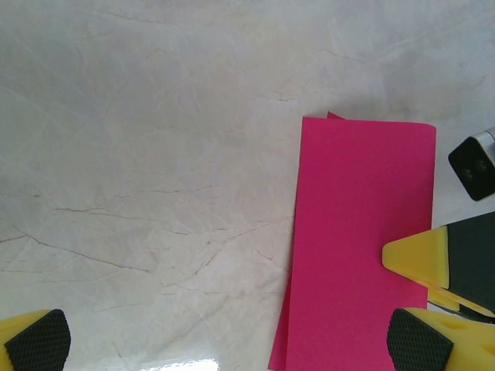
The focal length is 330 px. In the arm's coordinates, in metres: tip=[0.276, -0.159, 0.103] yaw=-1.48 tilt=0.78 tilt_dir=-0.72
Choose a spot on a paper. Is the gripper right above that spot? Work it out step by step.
Paper: pixel (354, 251)
Where the gripper would land: (124, 279)
Error right in the image ≈ 0.145 m
Error up in the image ≈ 0.006 m
Image right, in the arm's axes = (cos(yaw), sin(yaw)) = (cos(-1.48), sin(-1.48)) = (0.091, -0.996)
Image up, in the arm's axes = (-sin(yaw), cos(yaw)) = (0.996, 0.091)
Move = error right · image right + error up · image up = 0.145 · (0.091, -0.996) + 0.006 · (0.996, 0.091) = (0.019, -0.144) m
Goal = tip + move = (0.276, -0.159) + (0.019, -0.144) = (0.295, -0.303) m
Distance to move = √(0.019² + (-0.144)²) = 0.145 m
Lined up (within 0.02 m)? 0.145 ≥ 0.02, so no
